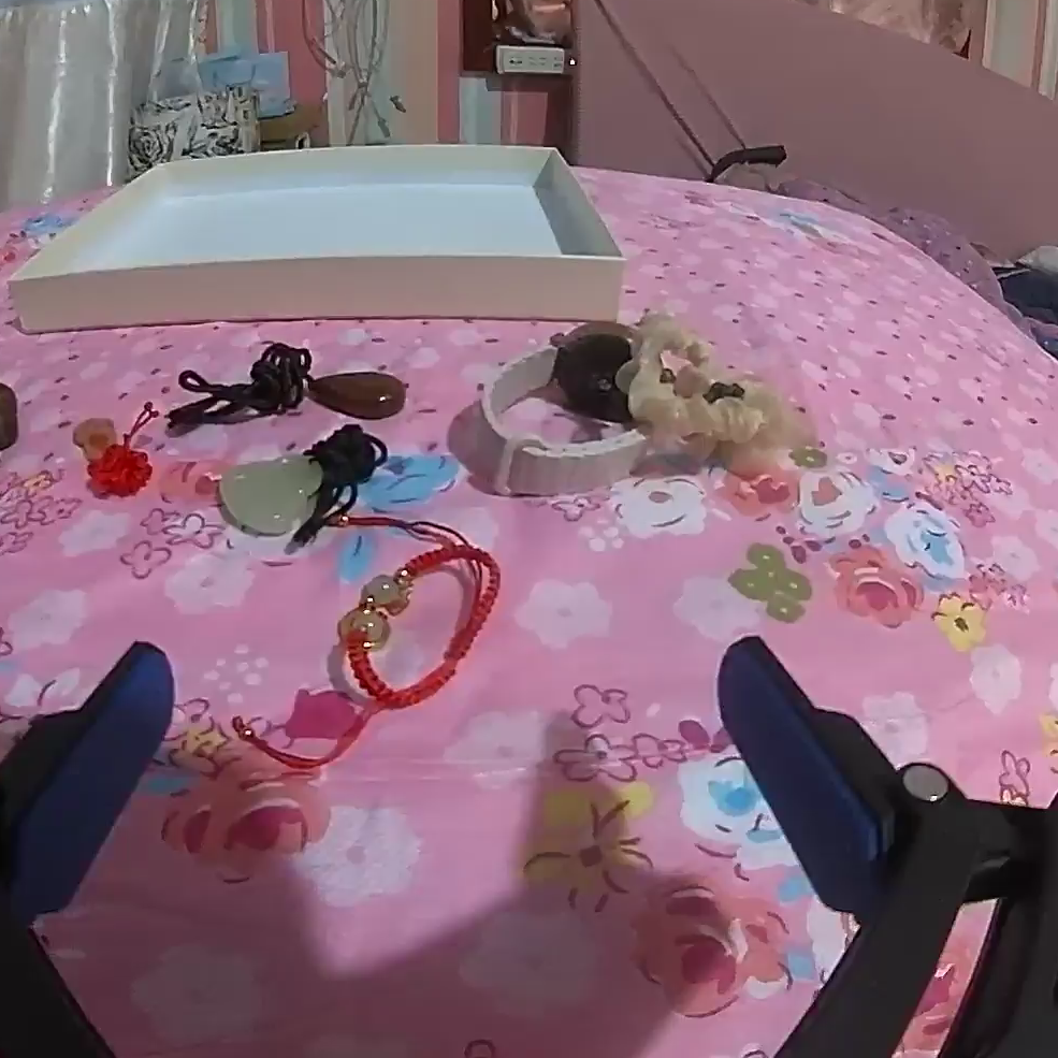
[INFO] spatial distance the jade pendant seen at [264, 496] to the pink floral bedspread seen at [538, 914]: 0.152 m.
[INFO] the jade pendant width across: 0.033 m.
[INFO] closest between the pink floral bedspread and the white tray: The pink floral bedspread.
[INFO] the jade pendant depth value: 0.213 m.
